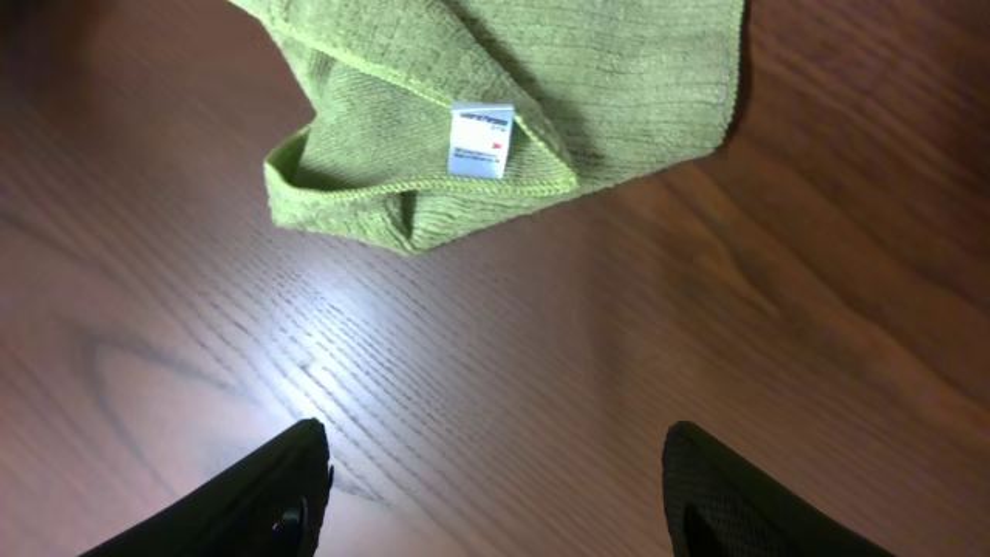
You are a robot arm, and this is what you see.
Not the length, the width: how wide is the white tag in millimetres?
roughly 23 millimetres
